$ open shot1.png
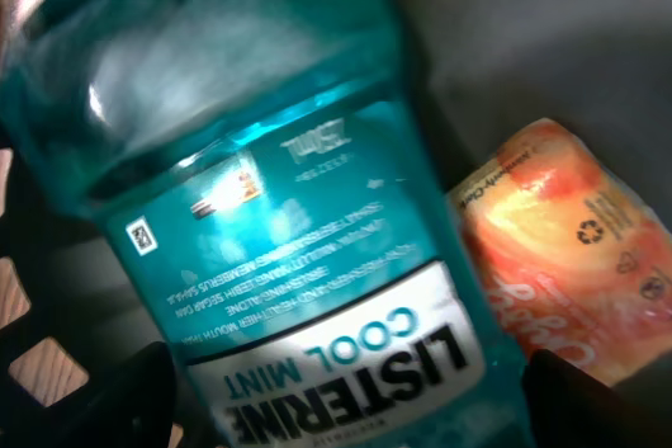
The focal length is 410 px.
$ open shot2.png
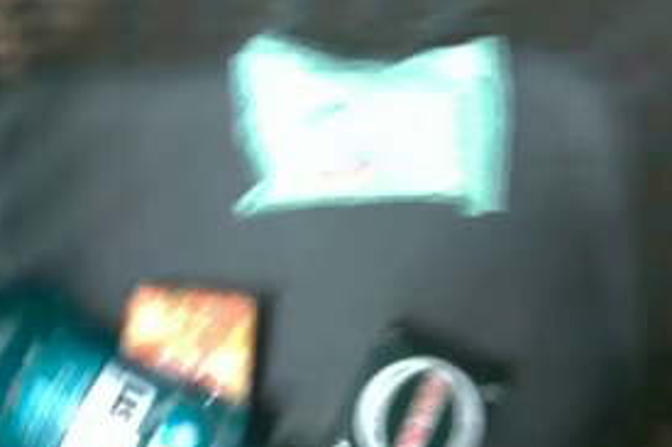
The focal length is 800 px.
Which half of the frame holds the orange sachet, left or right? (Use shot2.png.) left
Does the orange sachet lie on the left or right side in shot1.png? right
